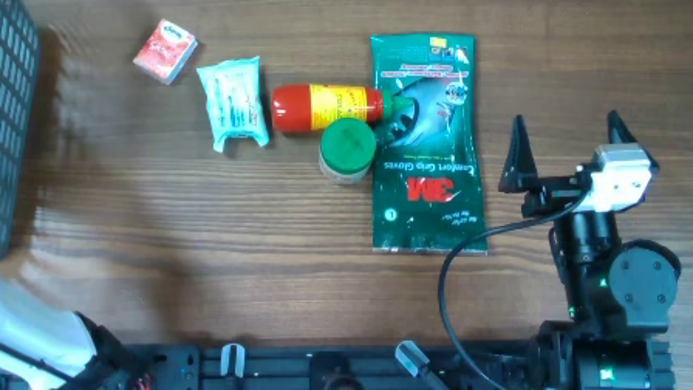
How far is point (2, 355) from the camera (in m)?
0.58
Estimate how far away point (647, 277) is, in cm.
58.4
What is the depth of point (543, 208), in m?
0.70
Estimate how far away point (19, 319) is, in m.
0.57
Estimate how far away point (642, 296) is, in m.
0.58
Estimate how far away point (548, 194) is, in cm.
67.6
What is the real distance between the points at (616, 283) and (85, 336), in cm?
48.4
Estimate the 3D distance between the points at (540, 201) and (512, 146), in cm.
7.9
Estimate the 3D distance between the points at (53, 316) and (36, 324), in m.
0.06
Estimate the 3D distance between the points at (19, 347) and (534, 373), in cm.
49.2
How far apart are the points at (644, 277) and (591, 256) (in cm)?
7.8
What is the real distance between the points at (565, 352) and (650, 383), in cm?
7.3
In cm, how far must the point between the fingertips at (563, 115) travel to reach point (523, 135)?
6.0
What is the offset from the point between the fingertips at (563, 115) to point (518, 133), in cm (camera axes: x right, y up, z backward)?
-5.4, -1.9, 2.3
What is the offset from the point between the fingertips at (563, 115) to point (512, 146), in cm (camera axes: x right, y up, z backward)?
-5.4, -3.2, 0.3
